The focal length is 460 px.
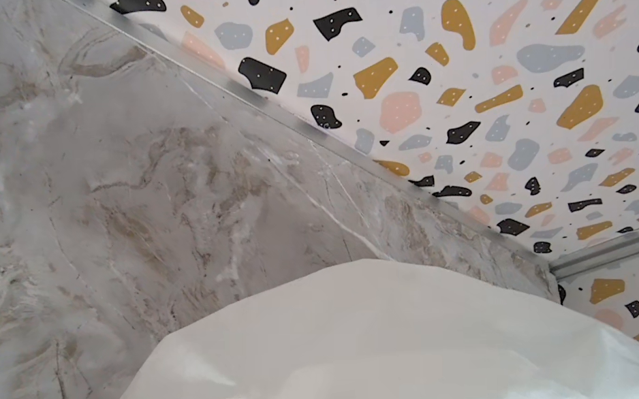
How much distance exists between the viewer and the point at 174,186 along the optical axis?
412mm

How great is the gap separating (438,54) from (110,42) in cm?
34.3

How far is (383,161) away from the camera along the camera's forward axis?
2.264 feet

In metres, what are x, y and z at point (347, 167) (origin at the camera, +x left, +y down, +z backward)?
(-0.028, -0.032, -0.602)

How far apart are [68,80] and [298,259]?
0.865 ft

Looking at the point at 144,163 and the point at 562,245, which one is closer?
the point at 144,163

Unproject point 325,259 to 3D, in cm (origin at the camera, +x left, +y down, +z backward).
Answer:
(-0.3, 6.4, -50.5)

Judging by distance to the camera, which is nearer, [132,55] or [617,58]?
[132,55]

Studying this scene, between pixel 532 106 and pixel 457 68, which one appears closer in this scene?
pixel 457 68

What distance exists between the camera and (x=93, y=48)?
1.365 ft

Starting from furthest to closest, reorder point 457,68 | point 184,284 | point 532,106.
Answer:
point 532,106
point 457,68
point 184,284

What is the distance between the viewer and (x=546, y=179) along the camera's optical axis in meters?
0.734

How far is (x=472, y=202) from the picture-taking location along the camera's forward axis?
771mm

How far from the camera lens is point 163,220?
0.388 metres

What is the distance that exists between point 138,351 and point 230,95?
28.9 centimetres

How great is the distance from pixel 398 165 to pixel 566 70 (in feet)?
0.683

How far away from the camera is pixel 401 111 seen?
61.8 centimetres

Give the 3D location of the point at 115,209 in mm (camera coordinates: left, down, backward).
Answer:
(171, 8, -362)

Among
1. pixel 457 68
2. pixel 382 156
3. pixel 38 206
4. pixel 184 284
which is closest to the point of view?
pixel 38 206

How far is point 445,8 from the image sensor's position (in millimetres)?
517

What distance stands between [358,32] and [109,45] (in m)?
0.254

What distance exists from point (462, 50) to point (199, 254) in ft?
1.159

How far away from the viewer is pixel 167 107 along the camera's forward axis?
0.446 meters
